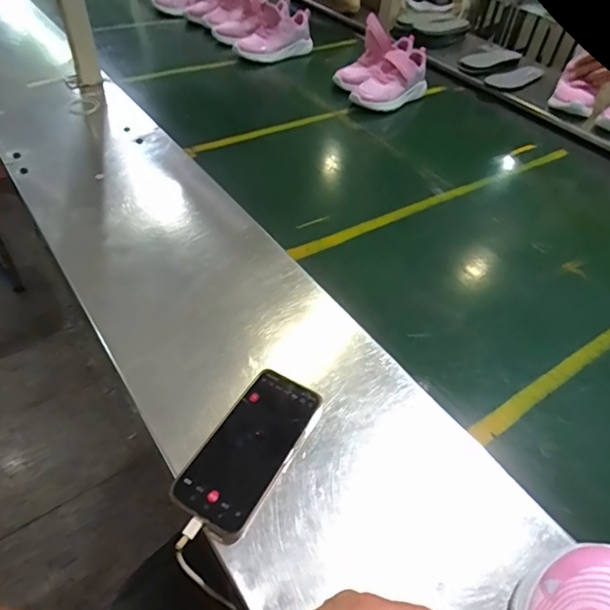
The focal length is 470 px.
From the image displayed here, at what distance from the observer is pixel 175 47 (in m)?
1.145

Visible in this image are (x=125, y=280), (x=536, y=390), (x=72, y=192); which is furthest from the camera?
(x=72, y=192)

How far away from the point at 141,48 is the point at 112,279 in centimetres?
74.5

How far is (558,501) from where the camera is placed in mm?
474

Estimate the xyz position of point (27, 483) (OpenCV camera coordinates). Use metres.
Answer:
(-0.665, 0.429, 1.127)

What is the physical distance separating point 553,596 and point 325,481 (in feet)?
0.649

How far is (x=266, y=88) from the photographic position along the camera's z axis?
1.056 meters

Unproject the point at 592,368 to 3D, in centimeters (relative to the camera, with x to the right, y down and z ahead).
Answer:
(35.1, 7.7, 57.4)

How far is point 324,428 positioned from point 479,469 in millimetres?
169

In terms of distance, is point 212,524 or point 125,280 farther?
point 125,280

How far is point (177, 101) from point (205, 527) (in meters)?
0.831

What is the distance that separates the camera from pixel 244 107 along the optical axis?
105.8cm

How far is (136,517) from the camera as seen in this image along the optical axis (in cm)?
106.7

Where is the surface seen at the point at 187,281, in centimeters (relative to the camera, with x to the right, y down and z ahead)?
(-15.5, -3.1, 61.6)

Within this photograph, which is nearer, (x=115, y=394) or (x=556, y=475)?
(x=556, y=475)

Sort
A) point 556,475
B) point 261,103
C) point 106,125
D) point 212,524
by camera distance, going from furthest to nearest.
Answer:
1. point 261,103
2. point 106,125
3. point 556,475
4. point 212,524

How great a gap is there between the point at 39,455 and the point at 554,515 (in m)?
1.165

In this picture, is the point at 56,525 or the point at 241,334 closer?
the point at 241,334

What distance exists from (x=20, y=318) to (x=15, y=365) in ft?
0.596

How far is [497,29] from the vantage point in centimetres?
191.8

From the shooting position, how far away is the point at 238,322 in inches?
22.50

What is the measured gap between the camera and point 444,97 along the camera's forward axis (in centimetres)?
99.0

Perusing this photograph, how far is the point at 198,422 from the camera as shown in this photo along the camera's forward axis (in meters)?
0.464
